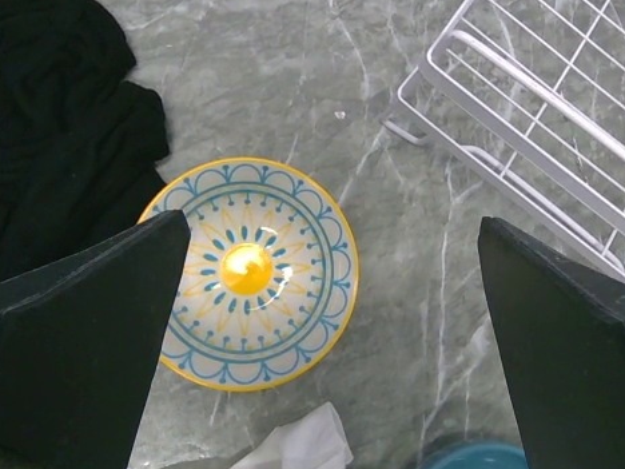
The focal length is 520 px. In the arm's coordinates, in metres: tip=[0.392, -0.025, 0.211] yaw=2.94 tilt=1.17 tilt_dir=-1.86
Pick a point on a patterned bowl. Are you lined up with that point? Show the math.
Patterned bowl: at (266, 294)
Spot straight below the gripper: (282, 271)
Offset right in the picture ≈ -0.008 m
Offset up in the picture ≈ -0.014 m
Picture right, in the arm's axes = (cos(yaw), sin(yaw)) = (cos(2.94), sin(2.94)) = (-0.980, 0.200)
Picture up, in the arm's axes = (-sin(yaw), cos(yaw)) = (-0.200, -0.980)
Move = offset right × picture right + offset up × picture up = -0.008 × (-0.980, 0.200) + (-0.014) × (-0.200, -0.980) = (0.011, 0.012) m
New position = tip + move = (0.392, -0.025) + (0.011, 0.012) = (0.403, -0.013) m
Distance to move = √(0.011² + 0.012²) = 0.016 m
Lined up (within 0.02 m)? 0.016 < 0.02, so yes
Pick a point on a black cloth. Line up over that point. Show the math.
Black cloth: at (47, 146)
Spot straight below the gripper: (282, 271)
Offset right in the picture ≈ -0.137 m
Offset up in the picture ≈ 0.064 m
Picture right, in the arm's axes = (cos(yaw), sin(yaw)) = (cos(2.94), sin(2.94)) = (-0.980, 0.200)
Picture up, in the arm's axes = (-sin(yaw), cos(yaw)) = (-0.200, -0.980)
Move = offset right × picture right + offset up × picture up = -0.137 × (-0.980, 0.200) + 0.064 × (-0.200, -0.980) = (0.121, -0.090) m
New position = tip + move = (0.392, -0.025) + (0.121, -0.090) = (0.513, -0.115) m
Distance to move = √(0.121² + (-0.090)²) = 0.151 m
Lined up already (within 0.02 m)? 0.151 ≥ 0.02, so no
